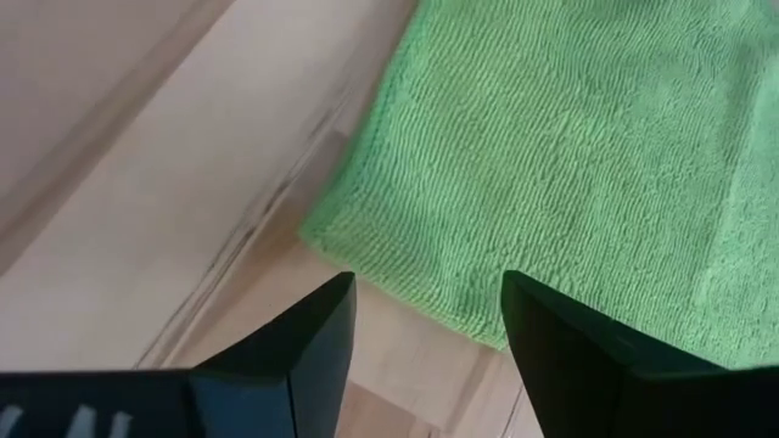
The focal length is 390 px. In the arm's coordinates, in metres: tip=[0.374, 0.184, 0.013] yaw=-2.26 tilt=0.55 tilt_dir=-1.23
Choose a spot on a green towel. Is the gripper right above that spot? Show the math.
Green towel: at (564, 156)
Going straight down, the gripper lands at: (422, 286)
Error right in the image ≈ 0.052 m
Error up in the image ≈ 0.043 m
Image right, in the arm's axes = (cos(yaw), sin(yaw)) = (cos(-2.26), sin(-2.26)) = (-0.636, -0.772)
Image up, in the arm's axes = (-sin(yaw), cos(yaw)) = (0.772, -0.636)
Move = error right * image right + error up * image up = 0.052 * (-0.636, -0.772) + 0.043 * (0.772, -0.636) = (0.000, -0.067) m
Target = tip + move = (0.374, 0.184) + (0.000, -0.067) = (0.374, 0.117) m
Distance to move = sqrt(0.000^2 + (-0.067)^2) = 0.067 m
Lined up (within 0.02 m)? 0.067 >= 0.02, so no
